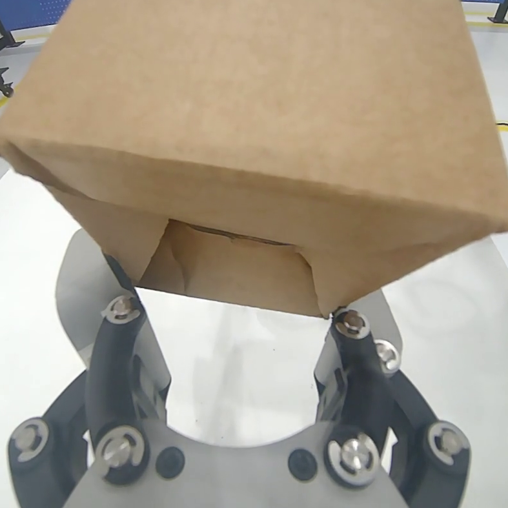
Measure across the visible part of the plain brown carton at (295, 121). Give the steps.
Physical span ≈ 8.3 cm
Edge pixels: (19, 85), (501, 149)
Span in pixels = √((501 − 19)² + (149 − 85)²) = 486 px
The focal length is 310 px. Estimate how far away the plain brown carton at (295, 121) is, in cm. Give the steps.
Distance from the camera = focal length × physical span ÷ span in pixels = 310 × 8.3 ÷ 486 = 5.3 cm
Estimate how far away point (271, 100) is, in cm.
5.2
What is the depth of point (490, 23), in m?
2.290
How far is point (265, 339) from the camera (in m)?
0.254
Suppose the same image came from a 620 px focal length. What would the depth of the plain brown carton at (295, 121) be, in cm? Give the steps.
Distance from the camera = focal length × physical span ÷ span in pixels = 620 × 8.3 ÷ 486 = 10.6 cm
